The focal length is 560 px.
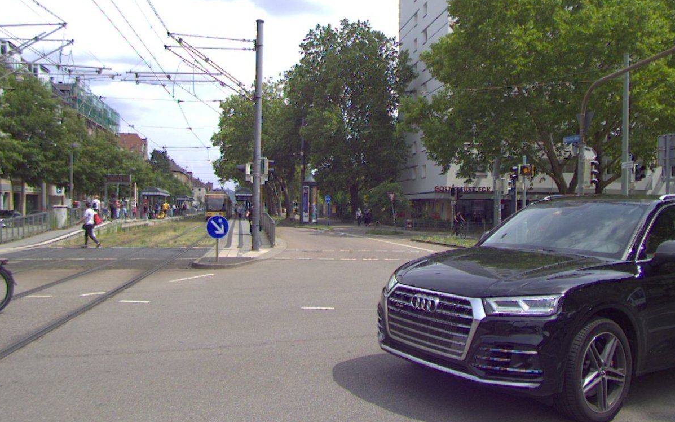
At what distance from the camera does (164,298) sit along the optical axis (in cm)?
839

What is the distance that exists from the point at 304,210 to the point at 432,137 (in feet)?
70.3

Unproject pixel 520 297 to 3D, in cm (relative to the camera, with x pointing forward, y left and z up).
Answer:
(426, -136, -62)

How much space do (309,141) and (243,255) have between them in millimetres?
43729

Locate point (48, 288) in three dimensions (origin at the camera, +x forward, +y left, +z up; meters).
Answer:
(9.18, 4.92, -1.26)

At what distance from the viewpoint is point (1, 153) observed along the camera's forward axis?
35.6m

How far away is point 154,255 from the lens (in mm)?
15296

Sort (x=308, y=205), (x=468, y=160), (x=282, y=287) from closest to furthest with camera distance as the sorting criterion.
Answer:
(x=282, y=287) → (x=468, y=160) → (x=308, y=205)

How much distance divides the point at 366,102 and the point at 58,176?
36.4 m

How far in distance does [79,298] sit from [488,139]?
3047 cm

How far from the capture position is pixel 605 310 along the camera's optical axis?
4.23m

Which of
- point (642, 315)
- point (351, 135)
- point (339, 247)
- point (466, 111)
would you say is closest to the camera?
point (642, 315)

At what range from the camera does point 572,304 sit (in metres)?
4.20

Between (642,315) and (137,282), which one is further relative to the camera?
(137,282)

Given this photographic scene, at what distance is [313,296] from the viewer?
8.87 metres

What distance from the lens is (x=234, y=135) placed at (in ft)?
234

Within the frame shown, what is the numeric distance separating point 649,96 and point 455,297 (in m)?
30.5

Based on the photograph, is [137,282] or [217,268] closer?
[137,282]

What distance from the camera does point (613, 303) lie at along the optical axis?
460 centimetres

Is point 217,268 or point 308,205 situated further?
point 308,205

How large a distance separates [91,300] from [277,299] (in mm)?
2834

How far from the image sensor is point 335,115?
180 feet

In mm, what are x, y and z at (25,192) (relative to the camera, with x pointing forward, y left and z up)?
(62179, 36202, 2056)
